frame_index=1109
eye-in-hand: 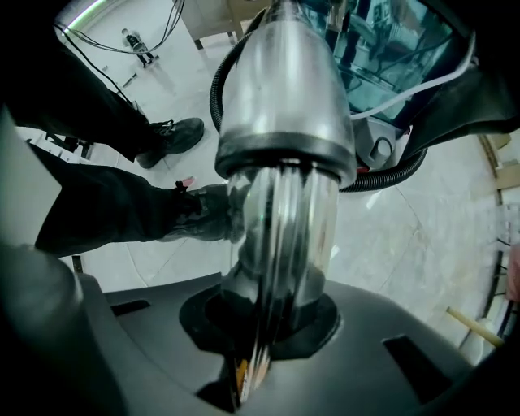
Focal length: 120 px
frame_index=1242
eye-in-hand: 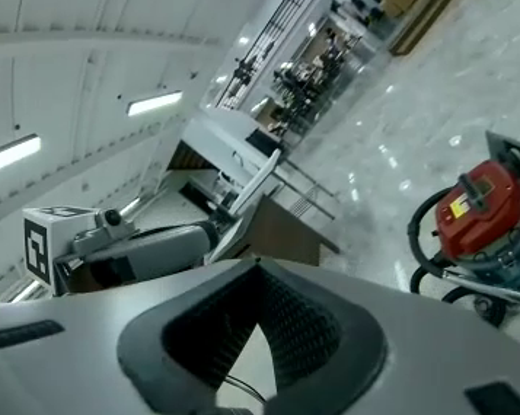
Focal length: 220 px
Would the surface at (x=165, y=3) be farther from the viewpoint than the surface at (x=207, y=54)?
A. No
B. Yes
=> A
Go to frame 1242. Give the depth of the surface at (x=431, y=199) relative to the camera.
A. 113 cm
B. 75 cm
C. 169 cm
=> B
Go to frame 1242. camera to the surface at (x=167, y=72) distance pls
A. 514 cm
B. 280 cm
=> B
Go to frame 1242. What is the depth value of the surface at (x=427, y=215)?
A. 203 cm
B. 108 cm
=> B
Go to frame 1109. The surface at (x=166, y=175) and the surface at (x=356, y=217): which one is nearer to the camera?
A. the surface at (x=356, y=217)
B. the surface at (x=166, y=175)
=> A
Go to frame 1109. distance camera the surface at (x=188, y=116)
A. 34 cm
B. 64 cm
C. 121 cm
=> A
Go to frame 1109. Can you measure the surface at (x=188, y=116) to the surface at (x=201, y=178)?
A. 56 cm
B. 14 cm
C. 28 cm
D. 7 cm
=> C
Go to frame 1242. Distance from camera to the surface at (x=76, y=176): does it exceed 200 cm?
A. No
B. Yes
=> B
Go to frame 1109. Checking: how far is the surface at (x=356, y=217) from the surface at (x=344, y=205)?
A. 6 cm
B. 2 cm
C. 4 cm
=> C
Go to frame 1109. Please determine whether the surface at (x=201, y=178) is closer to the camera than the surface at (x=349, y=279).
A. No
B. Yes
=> A
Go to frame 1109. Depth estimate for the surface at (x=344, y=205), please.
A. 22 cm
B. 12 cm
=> A
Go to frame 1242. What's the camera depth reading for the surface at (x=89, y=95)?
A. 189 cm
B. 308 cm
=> A
